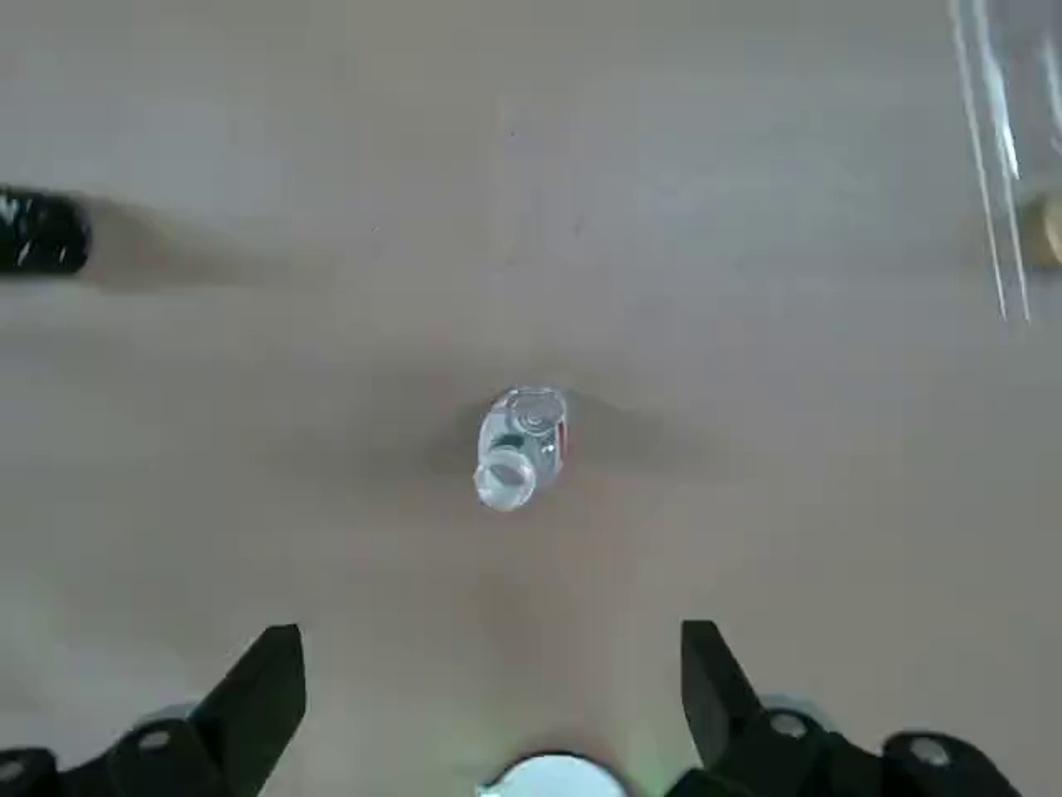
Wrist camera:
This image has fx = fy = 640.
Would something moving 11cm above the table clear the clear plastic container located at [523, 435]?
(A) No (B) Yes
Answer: A
